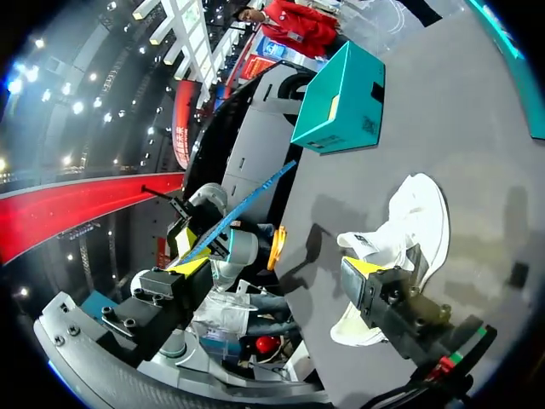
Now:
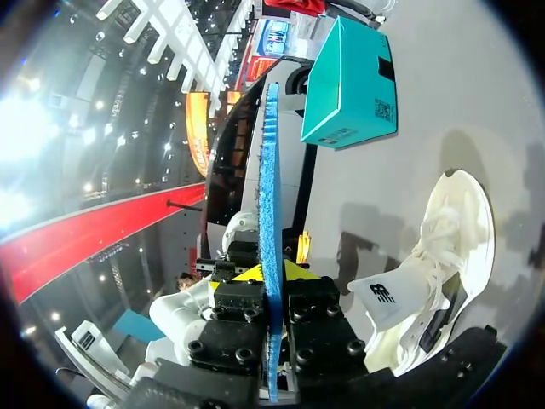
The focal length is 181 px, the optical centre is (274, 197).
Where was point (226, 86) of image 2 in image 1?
[219, 80]
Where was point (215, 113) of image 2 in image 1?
[203, 105]
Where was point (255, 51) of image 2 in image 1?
[254, 50]
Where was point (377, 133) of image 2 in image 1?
[360, 144]
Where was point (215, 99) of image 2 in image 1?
[205, 90]
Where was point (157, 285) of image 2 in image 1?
[123, 272]
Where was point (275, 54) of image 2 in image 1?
[273, 57]
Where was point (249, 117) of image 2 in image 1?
[236, 114]
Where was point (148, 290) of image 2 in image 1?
[113, 276]
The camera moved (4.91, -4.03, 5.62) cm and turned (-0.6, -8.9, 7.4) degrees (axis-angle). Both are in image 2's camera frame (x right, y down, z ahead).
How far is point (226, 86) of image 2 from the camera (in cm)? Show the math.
In image 1: (219, 80)
Lens distortion: too large to triangulate
Estimated depth ≈ 565.6 cm
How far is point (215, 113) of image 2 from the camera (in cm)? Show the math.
In image 1: (203, 105)
Lens distortion: too large to triangulate
Estimated depth ≈ 574.7 cm
